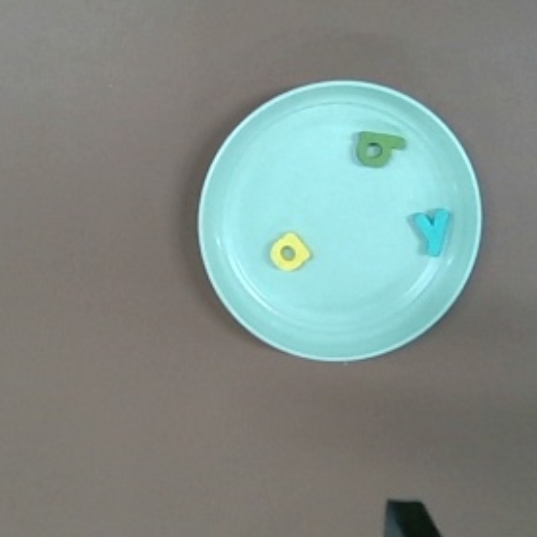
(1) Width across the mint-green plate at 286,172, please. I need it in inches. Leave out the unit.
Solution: 7.8
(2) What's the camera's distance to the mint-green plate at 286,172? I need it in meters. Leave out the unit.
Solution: 0.537
